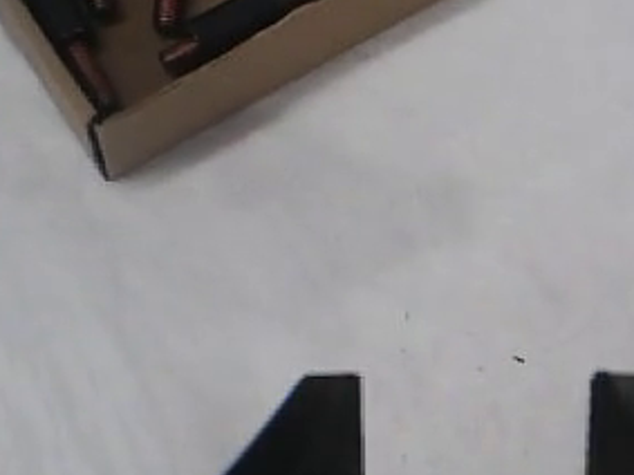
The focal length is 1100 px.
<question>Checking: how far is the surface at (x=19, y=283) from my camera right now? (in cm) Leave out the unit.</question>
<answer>36.0</answer>
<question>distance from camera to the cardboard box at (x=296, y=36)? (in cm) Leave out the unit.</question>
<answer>35.3</answer>
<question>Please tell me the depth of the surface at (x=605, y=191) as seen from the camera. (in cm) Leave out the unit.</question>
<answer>38.2</answer>
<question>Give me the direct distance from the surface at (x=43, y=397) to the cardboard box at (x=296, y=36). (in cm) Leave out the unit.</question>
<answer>13.3</answer>
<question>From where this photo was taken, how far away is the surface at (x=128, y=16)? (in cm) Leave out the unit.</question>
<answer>38.5</answer>
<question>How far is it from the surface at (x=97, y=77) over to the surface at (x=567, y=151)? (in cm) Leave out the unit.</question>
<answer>16.2</answer>
